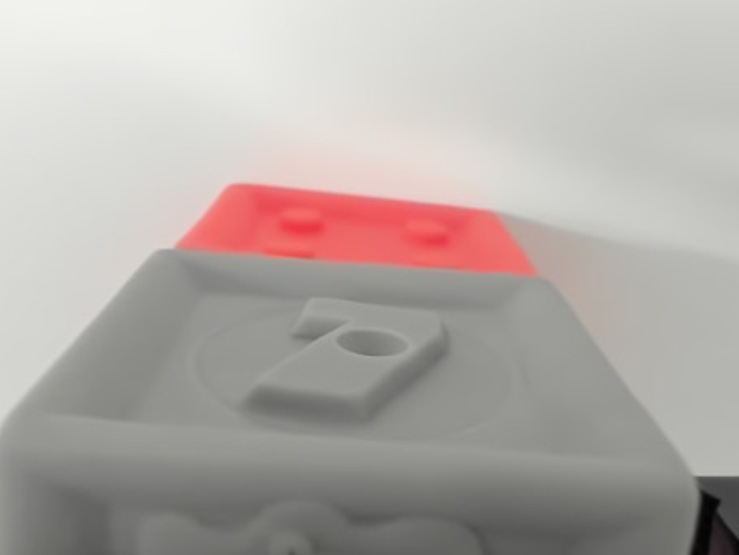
d(the surface at (206,147), the surface at (592,157)) = 7.4 cm
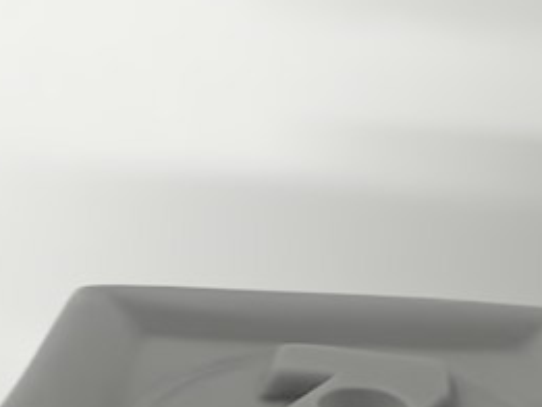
d(the surface at (5,11), the surface at (337,15)) = 7.3 cm
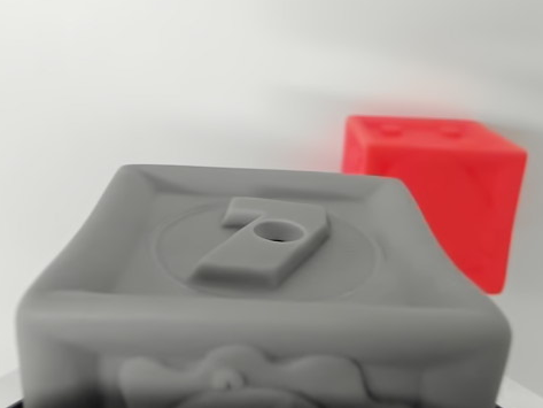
d(the surface at (245,95), the surface at (351,326)) = 17.7 cm
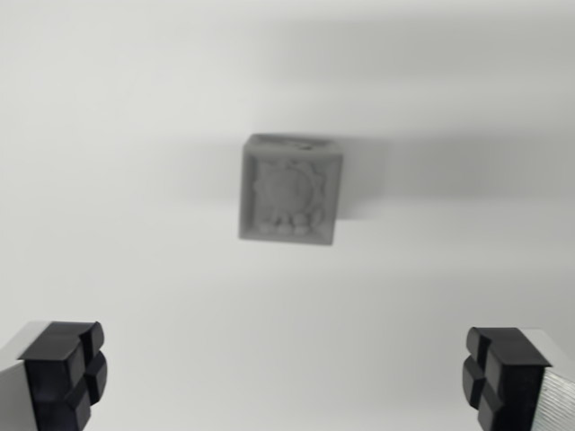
d(the surface at (370,112), the surface at (101,417)) = 30.4 cm
